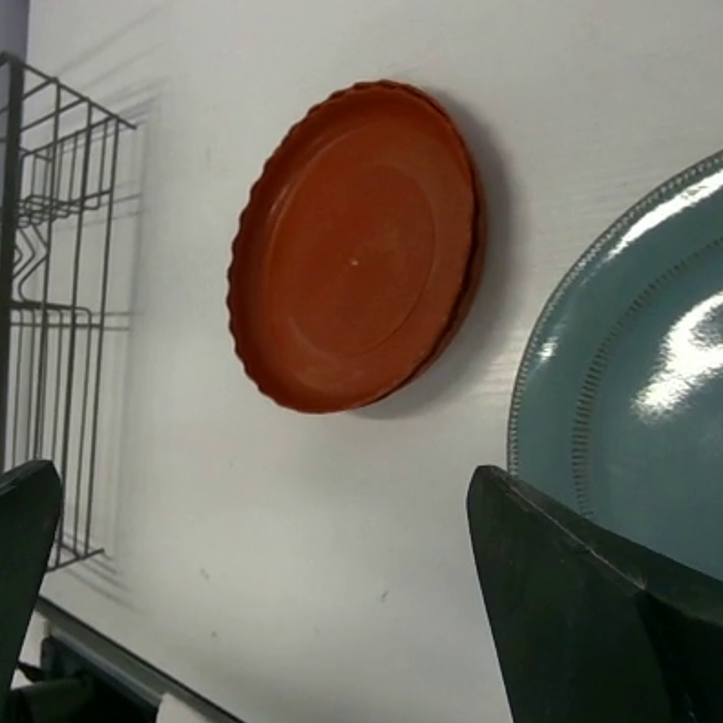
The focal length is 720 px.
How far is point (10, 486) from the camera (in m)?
0.125
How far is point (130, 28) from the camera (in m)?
0.607
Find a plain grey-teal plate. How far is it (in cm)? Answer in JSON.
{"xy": [683, 402], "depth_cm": 26.4}
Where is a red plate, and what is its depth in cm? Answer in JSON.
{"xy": [358, 241], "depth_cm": 39.3}
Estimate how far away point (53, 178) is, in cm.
71.2
